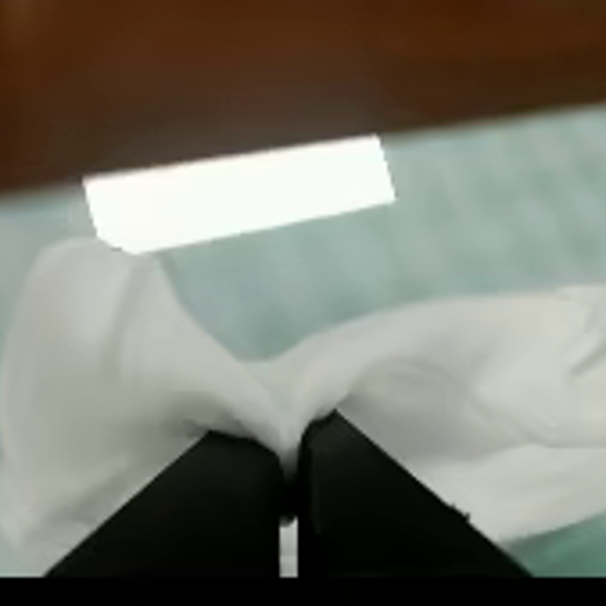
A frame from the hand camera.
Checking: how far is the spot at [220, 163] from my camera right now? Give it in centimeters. Around 73.3 cm.
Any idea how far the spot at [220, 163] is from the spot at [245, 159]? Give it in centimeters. It comes to 2.4 cm.
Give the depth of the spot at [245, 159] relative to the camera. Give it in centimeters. Around 74.5 cm.
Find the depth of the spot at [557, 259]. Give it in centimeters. It's roughly 83.7 cm from the lens.
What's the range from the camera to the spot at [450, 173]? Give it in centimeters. The spot at [450, 173] sits about 83.4 cm away.
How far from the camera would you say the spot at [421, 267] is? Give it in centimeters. It's 77.2 cm away.
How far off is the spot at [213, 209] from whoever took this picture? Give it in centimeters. Roughly 70.6 cm.
